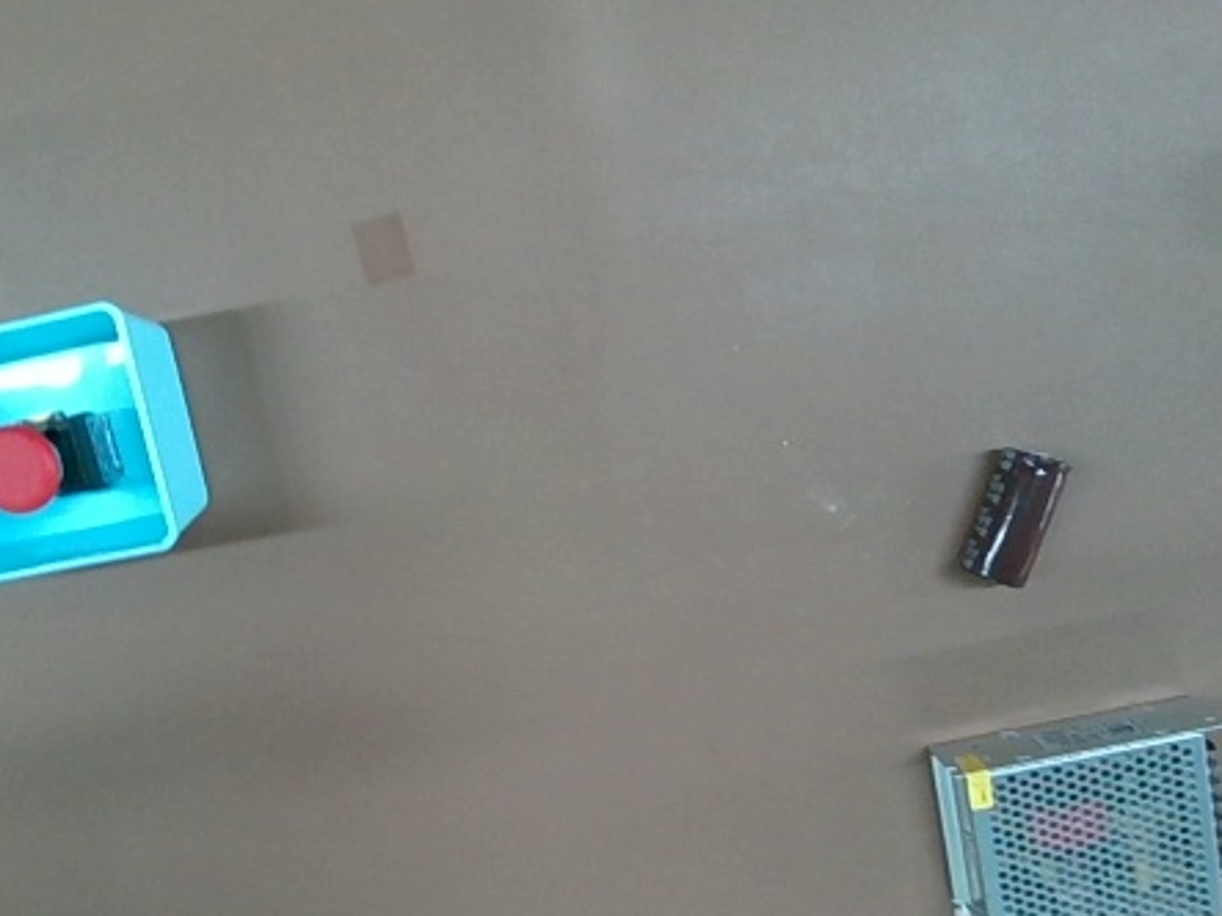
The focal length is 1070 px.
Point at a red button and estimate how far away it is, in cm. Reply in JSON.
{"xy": [15, 456], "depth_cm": 45.3}
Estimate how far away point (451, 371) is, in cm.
51.2
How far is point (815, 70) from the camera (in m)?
0.474
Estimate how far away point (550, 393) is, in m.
0.511
